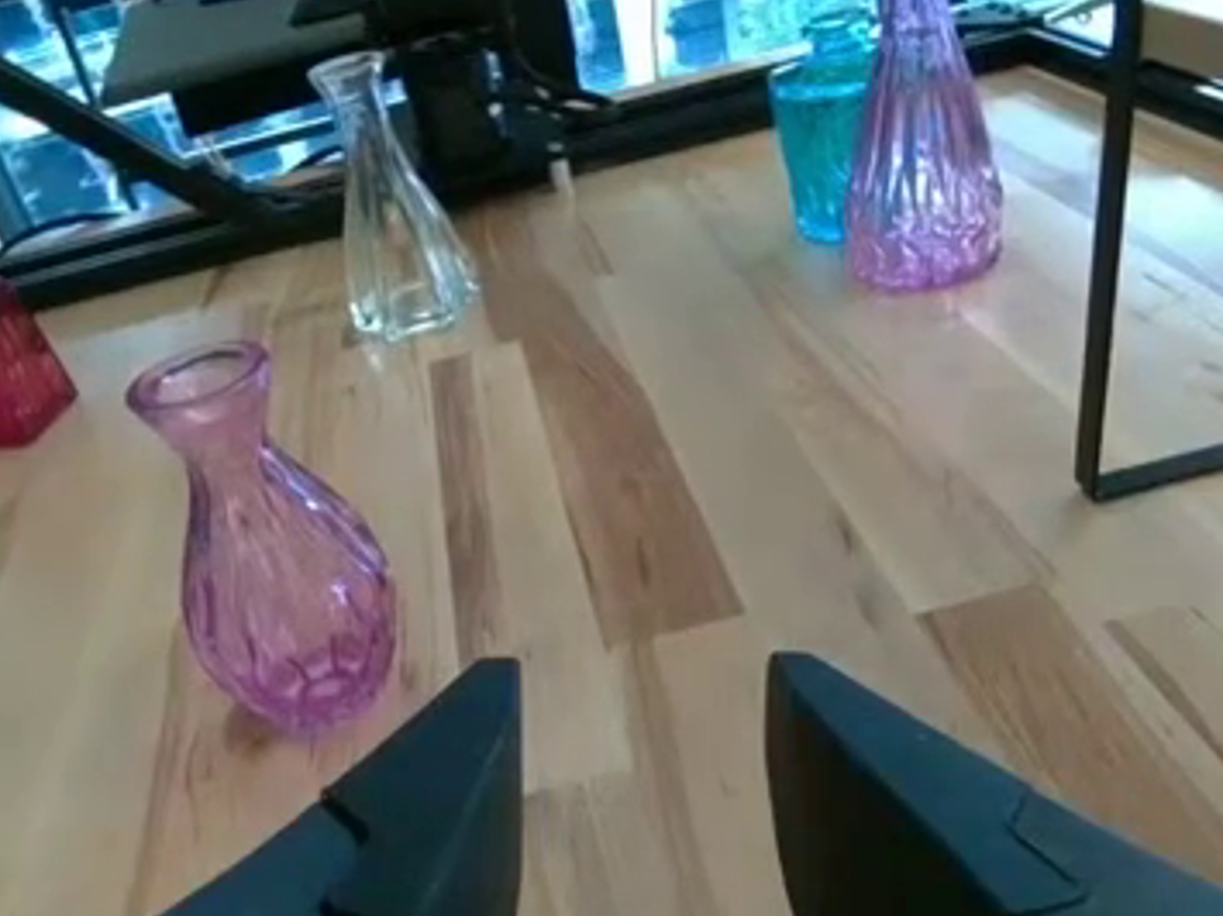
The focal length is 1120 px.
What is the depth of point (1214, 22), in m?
0.243
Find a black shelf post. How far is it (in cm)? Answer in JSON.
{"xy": [1107, 235], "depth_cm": 29.9}
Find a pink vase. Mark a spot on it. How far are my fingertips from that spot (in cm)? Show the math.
Where the fingertips would meet: pixel (650, 702), depth: about 10.9 cm
Pink vase: pixel (266, 545), depth: about 30.2 cm
Forward = object depth - fingertip depth = 30.2 - 10.9 = 19.3 cm
Right of the fingertips: about -8.5 cm
Down from the fingertips: about -0.9 cm
Total distance = sqrt(forward^2 + right^2 + down^2) = sqrt(19.3^2 + (-8.5)^2 + (-0.9)^2) = 21.1 cm
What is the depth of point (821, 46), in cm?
51.6
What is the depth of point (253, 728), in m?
0.342
